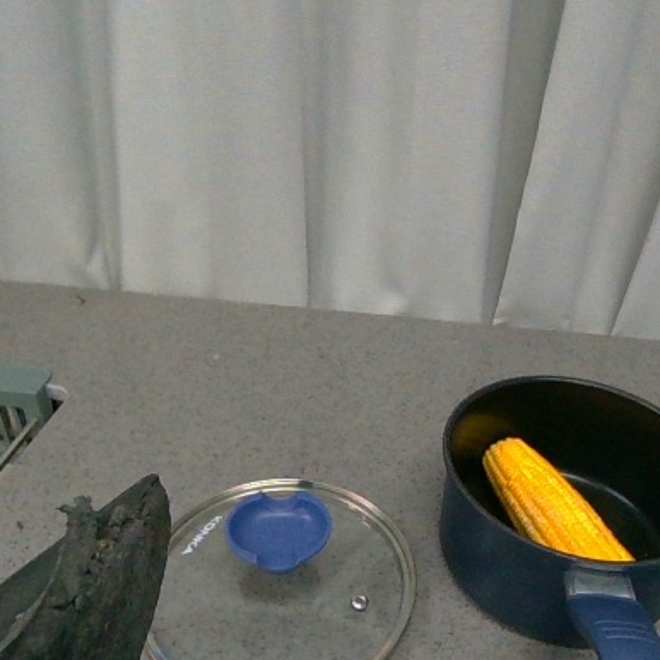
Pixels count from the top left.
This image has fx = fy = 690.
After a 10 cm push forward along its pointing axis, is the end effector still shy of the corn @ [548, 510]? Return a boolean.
true
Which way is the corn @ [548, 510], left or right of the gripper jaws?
right
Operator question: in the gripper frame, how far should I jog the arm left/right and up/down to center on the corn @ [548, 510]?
right: 8.8 cm / down: 20.7 cm
